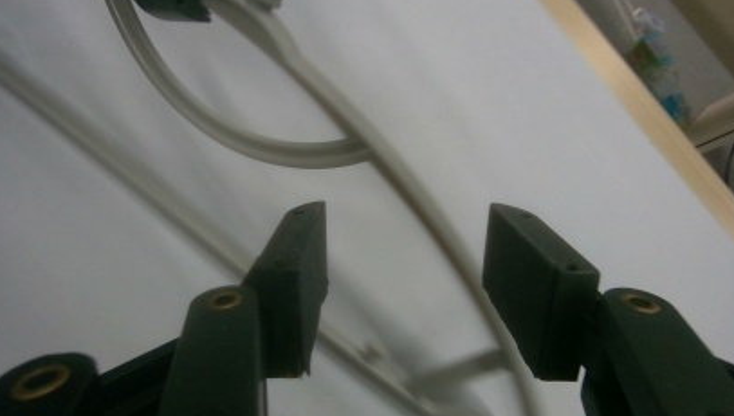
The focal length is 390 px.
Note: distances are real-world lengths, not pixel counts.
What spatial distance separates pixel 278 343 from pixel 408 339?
0.466ft

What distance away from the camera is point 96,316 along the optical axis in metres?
0.164

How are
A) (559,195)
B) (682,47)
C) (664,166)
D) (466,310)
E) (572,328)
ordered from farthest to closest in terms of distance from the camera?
(682,47) → (664,166) → (559,195) → (466,310) → (572,328)

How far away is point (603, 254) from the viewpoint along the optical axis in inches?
10.50

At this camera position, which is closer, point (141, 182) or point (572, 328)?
point (572, 328)

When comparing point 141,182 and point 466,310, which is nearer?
point 141,182

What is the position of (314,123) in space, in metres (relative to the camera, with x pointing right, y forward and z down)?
(-0.030, 0.228, -0.049)

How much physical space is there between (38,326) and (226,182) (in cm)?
9.5

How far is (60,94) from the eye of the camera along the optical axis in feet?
0.615

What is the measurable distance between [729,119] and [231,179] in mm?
1585

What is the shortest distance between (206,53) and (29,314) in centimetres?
15.1

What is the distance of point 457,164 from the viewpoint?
0.826 ft

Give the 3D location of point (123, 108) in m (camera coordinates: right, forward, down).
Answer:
(-0.121, 0.195, -0.049)

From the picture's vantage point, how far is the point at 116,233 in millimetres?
176

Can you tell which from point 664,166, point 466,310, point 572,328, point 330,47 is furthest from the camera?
point 664,166

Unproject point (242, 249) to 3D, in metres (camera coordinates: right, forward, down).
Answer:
(-0.060, 0.191, 0.020)

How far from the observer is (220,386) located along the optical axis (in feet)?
0.165

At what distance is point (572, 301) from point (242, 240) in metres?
0.156

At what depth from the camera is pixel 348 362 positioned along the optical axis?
190mm

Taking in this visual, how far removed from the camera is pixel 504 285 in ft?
0.303

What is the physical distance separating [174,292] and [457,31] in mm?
260

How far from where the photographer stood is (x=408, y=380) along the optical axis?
0.645 feet

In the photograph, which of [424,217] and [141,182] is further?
[424,217]
